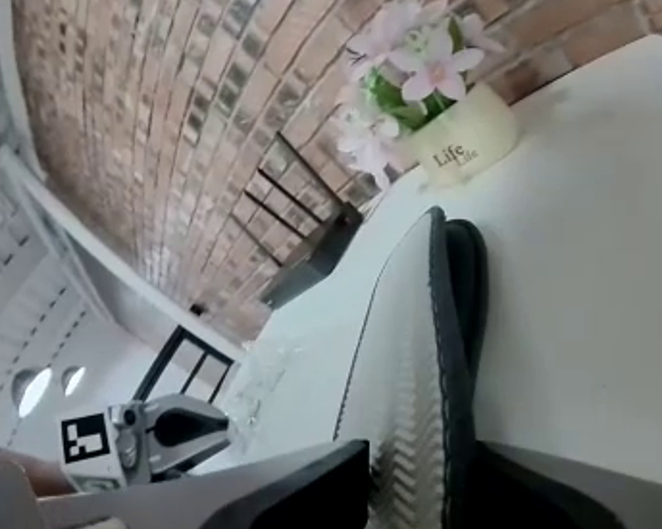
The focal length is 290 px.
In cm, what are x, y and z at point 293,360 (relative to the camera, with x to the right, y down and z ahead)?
(-5.2, 12.2, 37.1)

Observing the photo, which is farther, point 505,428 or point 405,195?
point 405,195

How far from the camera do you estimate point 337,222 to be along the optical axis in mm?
529

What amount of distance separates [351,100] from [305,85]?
0.983ft

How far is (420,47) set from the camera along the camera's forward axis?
0.205 meters

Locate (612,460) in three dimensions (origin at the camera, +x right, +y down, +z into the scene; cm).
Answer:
(9.2, 6.8, 5.5)

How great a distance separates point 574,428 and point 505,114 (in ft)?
1.015

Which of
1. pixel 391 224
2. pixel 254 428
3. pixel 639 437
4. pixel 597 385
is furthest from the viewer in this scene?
pixel 391 224

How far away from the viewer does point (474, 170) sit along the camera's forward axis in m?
0.288

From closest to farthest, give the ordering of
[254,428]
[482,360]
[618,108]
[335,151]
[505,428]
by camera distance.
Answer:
[505,428] → [482,360] → [618,108] → [254,428] → [335,151]

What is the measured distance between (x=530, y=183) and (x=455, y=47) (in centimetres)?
13.9

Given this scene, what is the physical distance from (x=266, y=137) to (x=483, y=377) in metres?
0.685

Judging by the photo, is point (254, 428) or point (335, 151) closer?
point (254, 428)

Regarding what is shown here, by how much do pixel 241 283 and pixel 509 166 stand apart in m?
1.213

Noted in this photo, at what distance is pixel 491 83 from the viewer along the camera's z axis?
36.4cm

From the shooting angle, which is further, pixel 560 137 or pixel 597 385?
pixel 560 137

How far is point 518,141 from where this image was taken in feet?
0.881

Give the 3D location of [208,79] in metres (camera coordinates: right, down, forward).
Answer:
(-0.294, -0.415, 0.622)

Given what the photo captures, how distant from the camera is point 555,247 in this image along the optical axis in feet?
0.465

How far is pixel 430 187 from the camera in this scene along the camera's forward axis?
0.390m

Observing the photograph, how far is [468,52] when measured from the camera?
0.187 meters

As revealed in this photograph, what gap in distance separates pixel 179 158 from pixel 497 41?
87.9 centimetres

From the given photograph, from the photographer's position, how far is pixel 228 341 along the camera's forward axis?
5.532 feet
